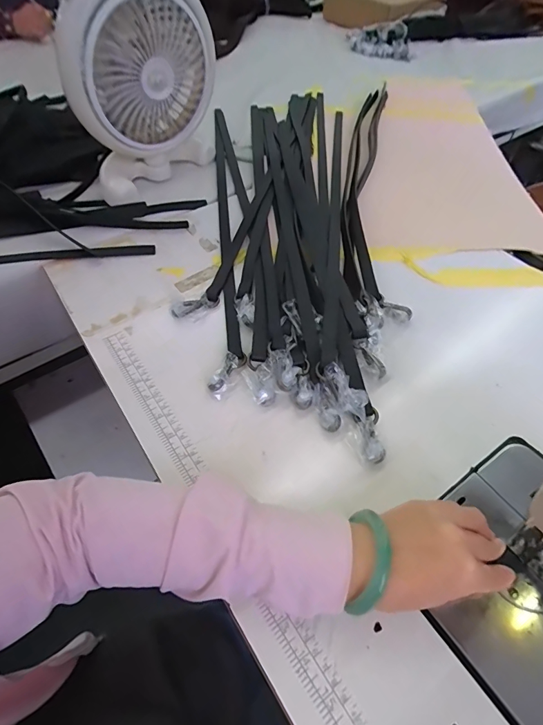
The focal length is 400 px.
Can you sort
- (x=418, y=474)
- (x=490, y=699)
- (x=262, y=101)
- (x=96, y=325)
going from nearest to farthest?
(x=490, y=699)
(x=418, y=474)
(x=96, y=325)
(x=262, y=101)

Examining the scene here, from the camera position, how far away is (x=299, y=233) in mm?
544

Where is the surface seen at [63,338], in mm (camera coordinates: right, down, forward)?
(-319, -36, 608)

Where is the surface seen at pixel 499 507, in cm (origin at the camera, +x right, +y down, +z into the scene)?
(19.4, 12.3, 33.8)

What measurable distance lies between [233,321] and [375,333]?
0.158 metres

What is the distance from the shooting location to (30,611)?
253 mm

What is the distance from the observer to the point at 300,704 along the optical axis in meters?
0.259

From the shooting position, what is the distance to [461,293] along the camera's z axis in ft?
1.660

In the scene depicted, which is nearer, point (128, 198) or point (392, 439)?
point (392, 439)

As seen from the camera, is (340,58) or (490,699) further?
(340,58)

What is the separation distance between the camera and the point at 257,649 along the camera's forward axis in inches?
10.93

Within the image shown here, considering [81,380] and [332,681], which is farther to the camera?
[81,380]

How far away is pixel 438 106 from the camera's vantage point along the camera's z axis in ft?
2.846

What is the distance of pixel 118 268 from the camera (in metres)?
0.512

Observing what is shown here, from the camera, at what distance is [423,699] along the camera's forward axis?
10.26 inches

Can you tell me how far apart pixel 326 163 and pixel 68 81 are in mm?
397

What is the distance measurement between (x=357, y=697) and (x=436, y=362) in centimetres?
30.2

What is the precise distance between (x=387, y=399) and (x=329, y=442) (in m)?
0.078

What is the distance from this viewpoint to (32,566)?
0.808 feet

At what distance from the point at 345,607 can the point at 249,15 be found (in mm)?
1609

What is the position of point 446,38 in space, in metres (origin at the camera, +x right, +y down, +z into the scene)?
(0.532, -0.984, 1.207)

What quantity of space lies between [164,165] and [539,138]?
4.511ft

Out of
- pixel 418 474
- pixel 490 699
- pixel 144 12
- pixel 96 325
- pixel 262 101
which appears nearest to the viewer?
pixel 490 699
